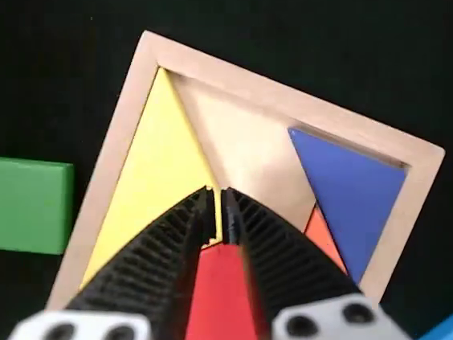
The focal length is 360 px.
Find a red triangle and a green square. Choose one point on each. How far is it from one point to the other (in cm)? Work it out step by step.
Red triangle: at (220, 317), depth ~ 14.6 cm
Green square: at (33, 190), depth ~ 14.1 cm
Gap across the image ~ 8.8 cm
Depth gap = 14.6 - 14.1 = 0.5 cm
Straight-line distance = sqrt(gap across the image**2 + depth gap**2) = sqrt(8.8**2 + 0.5**2) = 8.8 cm
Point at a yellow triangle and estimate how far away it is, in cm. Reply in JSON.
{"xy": [166, 166], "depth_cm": 14.1}
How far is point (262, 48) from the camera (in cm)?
14.2
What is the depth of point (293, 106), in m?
0.140
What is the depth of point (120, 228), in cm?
14.4
